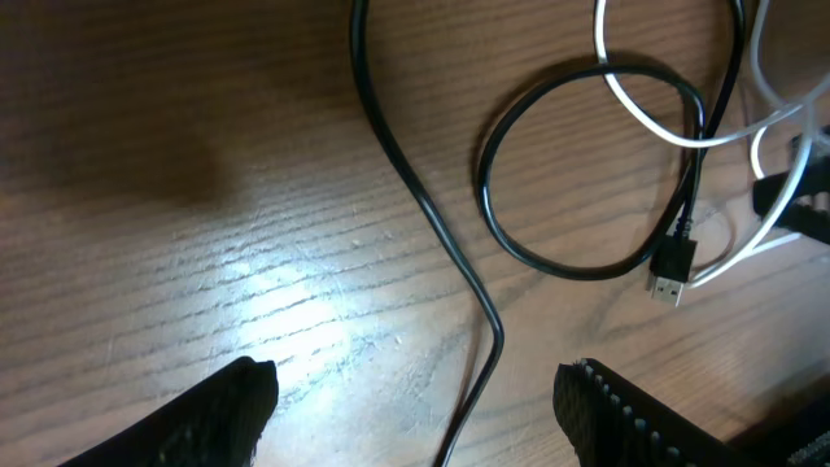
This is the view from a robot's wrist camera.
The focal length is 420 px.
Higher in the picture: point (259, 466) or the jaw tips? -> The jaw tips.
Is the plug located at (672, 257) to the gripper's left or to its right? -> Right.
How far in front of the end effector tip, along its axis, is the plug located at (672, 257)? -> 11.1cm.
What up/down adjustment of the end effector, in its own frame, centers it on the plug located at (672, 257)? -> 3.0cm down.
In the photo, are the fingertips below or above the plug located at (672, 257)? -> Below.
